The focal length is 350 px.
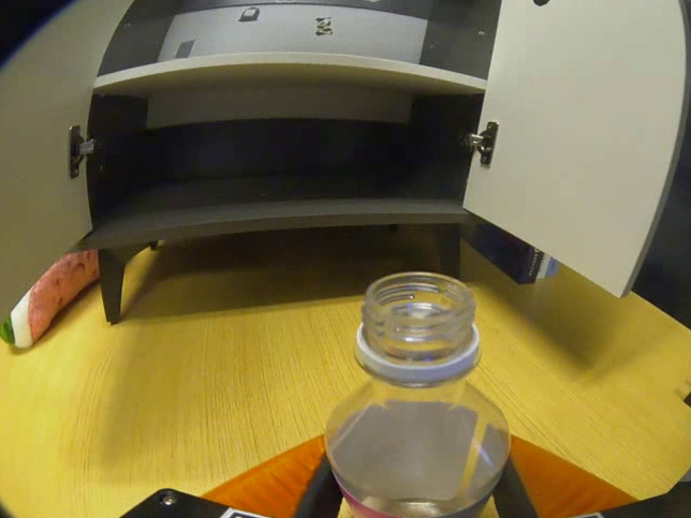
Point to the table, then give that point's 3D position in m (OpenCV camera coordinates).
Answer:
(166, 388), at (-0.186, 0.135, 0.287)

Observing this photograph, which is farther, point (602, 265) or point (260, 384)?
point (260, 384)

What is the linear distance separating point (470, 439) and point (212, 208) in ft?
1.249

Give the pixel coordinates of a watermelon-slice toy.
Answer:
[52, 296]

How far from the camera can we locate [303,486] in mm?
96

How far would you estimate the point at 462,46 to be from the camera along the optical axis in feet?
1.356

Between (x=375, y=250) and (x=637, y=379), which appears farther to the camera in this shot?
(x=375, y=250)

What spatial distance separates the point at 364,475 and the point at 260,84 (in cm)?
51.6

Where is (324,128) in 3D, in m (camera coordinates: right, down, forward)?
(-0.044, -0.247, 0.538)

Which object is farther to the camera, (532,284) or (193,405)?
(532,284)

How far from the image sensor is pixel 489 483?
0.084 meters

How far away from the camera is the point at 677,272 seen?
0.618 m

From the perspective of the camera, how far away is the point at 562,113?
24.5 centimetres

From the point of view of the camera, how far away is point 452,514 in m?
0.079

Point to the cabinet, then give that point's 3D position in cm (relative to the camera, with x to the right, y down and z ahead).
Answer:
[293,71], at (-7.2, -24.1, 33.5)

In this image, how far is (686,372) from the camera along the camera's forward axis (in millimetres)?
263

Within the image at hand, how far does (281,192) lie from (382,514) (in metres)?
0.423

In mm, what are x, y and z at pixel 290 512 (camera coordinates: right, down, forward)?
(-24, 88, 79)

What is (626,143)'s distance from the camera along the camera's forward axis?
7.29 inches

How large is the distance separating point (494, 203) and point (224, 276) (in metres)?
0.378
